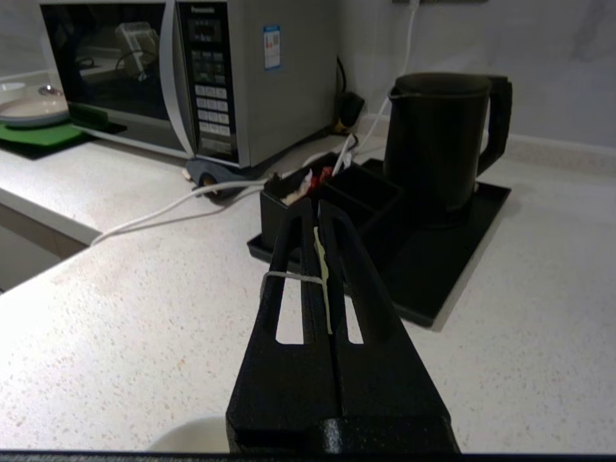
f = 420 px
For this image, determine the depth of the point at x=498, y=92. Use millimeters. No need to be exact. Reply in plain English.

The point at x=498, y=92 lies at roughly 560 millimeters from the camera.

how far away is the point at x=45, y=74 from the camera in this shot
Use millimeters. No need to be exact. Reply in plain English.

The point at x=45, y=74 appears at a camera distance of 1452 millimeters.

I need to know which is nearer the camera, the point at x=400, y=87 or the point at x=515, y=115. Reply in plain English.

Looking at the point at x=400, y=87 and the point at x=515, y=115, what sits nearer the lens is the point at x=400, y=87.

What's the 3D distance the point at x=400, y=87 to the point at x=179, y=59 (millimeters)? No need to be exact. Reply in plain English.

Straight-line distance, the point at x=400, y=87 to the point at x=179, y=59: 338 millimeters.

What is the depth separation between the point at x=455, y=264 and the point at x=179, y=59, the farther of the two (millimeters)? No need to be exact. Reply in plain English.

The point at x=179, y=59 is more remote from the camera than the point at x=455, y=264 by 126 millimeters.

